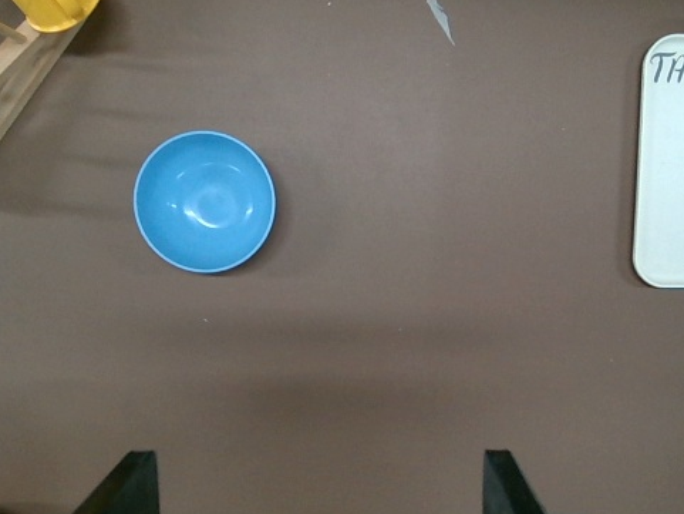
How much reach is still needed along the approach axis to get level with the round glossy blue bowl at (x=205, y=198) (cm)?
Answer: roughly 40.5 centimeters
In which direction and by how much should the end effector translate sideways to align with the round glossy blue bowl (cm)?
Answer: 14.5 centimeters left
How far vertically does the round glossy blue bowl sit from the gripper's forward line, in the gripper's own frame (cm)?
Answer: 8.3 centimeters up
